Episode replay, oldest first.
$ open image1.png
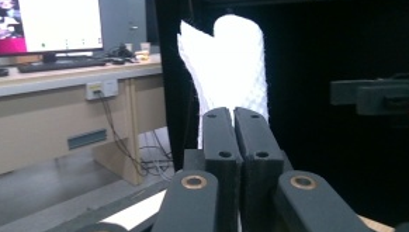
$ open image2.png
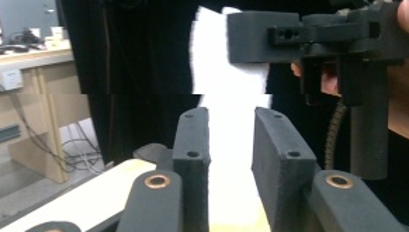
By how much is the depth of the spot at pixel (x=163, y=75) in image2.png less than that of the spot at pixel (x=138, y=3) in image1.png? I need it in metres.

2.71

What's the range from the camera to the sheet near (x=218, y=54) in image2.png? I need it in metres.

0.15

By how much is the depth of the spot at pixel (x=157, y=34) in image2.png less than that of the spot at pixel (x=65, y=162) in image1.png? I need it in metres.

0.79

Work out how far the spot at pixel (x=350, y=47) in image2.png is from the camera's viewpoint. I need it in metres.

0.16

